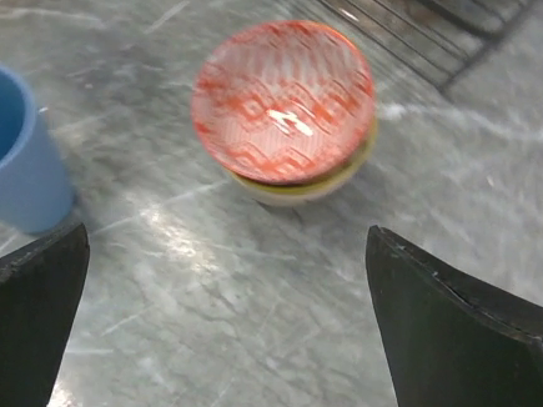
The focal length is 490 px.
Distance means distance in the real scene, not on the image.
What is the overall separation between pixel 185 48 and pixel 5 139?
7.51 inches

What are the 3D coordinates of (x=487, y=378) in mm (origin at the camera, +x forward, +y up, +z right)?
(80, -27, 33)

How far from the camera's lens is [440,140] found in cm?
44.4

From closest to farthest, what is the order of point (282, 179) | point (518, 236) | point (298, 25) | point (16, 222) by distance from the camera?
point (282, 179), point (298, 25), point (16, 222), point (518, 236)

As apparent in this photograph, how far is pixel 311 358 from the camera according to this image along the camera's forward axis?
370 millimetres

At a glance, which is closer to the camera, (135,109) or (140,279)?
(140,279)

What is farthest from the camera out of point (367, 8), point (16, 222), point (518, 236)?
point (367, 8)

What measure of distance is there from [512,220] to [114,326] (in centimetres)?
33.3

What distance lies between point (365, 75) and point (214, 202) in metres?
0.165

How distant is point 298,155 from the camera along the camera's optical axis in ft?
1.146

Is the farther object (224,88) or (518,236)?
(518,236)

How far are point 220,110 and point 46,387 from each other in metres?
0.254

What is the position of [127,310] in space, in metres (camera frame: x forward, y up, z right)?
(0.373, -0.081, -0.110)

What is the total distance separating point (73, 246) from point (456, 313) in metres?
0.100

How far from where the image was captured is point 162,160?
420 mm

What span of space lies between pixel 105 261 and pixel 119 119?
0.429 feet

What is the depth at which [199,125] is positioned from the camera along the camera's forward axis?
0.319 metres

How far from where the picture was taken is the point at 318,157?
0.337m

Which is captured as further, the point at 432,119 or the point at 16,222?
the point at 432,119

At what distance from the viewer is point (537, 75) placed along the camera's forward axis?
1.564 feet

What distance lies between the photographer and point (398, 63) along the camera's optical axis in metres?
0.472

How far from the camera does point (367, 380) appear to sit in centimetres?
36.8

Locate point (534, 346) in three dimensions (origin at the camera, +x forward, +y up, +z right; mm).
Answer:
(67, -19, 34)
